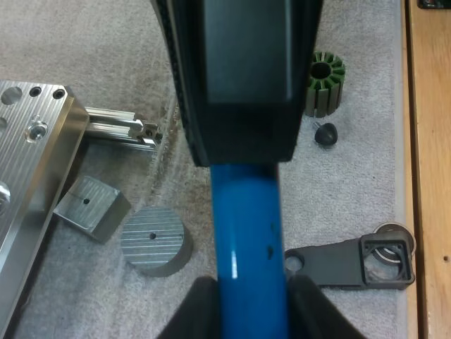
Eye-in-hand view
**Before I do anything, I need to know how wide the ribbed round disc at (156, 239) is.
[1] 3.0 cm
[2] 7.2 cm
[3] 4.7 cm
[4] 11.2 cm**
[3]

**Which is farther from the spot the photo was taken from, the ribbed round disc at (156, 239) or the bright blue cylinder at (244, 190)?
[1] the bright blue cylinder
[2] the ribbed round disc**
[2]

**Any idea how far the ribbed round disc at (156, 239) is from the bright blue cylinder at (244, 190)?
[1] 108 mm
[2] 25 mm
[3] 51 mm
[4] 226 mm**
[4]

